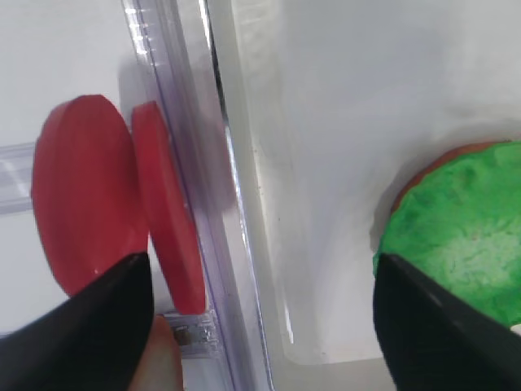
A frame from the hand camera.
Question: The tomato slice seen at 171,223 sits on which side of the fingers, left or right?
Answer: left

